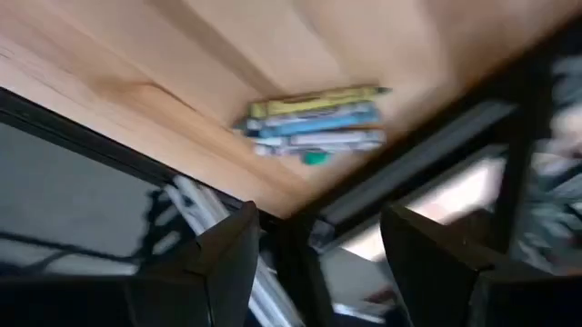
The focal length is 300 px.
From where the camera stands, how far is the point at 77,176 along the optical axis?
19.8 cm

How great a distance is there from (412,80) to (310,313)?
0.18 meters

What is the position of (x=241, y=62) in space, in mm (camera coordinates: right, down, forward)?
(-32, -58, 168)

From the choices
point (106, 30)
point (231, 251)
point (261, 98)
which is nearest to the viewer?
point (231, 251)

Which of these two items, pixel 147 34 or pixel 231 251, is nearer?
pixel 231 251

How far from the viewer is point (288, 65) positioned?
17.6 cm

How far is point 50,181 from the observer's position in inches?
7.70

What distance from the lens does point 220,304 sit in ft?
0.21

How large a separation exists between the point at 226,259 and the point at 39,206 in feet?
0.72

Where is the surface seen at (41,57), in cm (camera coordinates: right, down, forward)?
(-12.6, -5.2, 14.4)

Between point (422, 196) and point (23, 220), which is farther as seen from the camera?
point (422, 196)

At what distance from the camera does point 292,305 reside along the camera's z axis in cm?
21.9

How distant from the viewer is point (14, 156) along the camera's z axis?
0.581 ft

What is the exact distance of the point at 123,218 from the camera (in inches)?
9.28

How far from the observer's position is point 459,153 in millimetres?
243

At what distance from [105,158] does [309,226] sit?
165mm

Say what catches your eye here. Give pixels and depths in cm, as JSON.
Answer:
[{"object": "dark frame rail", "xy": [418, 163], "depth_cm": 24.4}]

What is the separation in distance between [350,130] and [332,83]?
1.73 inches
